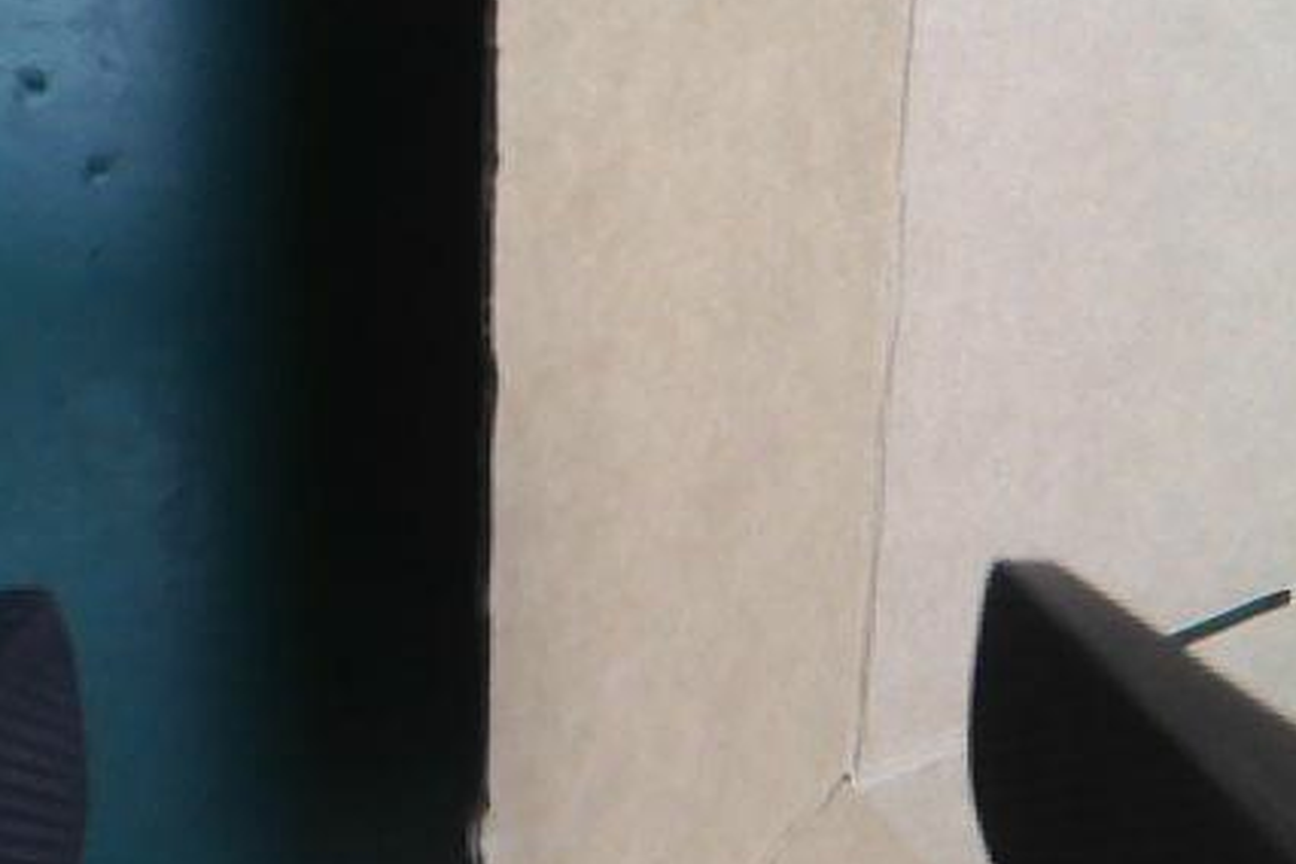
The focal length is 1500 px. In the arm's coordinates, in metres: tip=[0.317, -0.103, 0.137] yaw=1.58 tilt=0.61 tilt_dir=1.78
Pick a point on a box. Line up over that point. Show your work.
Box: at (1133, 95)
Going straight down, the gripper lands at: (219, 471)
Gap right in the image ≈ 0.157 m
Gap up in the image ≈ 0.028 m
Image right, in the arm's axes = (cos(yaw), sin(yaw)) = (cos(1.58), sin(1.58)) = (-0.009, 1.000)
Image up, in the arm's axes = (-sin(yaw), cos(yaw)) = (-1.000, -0.009)
Move = gap right · image right + gap up · image up = 0.157 · (-0.009, 1.000) + 0.028 · (-1.000, -0.009) = (-0.029, 0.157) m
Goal = tip + move = (0.317, -0.103) + (-0.029, 0.157) = (0.288, 0.054) m
Distance to move = √((-0.029)² + 0.157²) = 0.160 m
Lined up before the move (within 0.02 m)? 0.160 ≥ 0.02, so no
